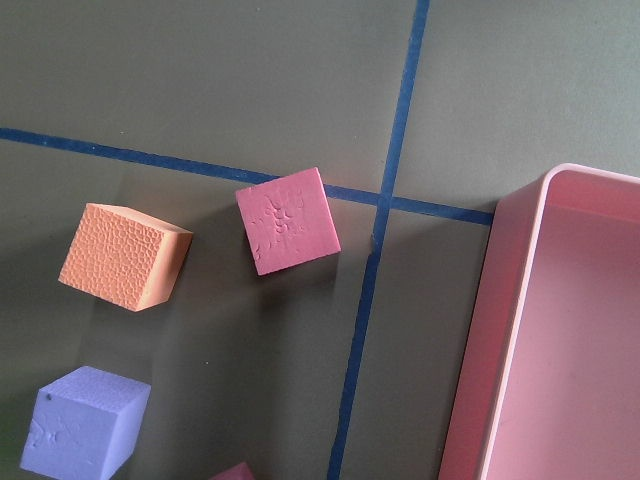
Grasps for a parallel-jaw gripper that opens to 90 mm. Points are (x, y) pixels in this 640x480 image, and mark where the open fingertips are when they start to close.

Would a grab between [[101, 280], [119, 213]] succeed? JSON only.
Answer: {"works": false, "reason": "too_narrow"}

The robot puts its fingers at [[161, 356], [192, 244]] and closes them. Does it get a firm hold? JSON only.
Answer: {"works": false, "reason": "slips"}

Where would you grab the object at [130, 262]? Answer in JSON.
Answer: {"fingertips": [[115, 308], [150, 202]]}

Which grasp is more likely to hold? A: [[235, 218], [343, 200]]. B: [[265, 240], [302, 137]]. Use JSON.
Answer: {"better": "A", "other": "finger_hits_object"}

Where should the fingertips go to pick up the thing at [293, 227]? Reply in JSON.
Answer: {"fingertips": [[240, 237], [344, 207]]}

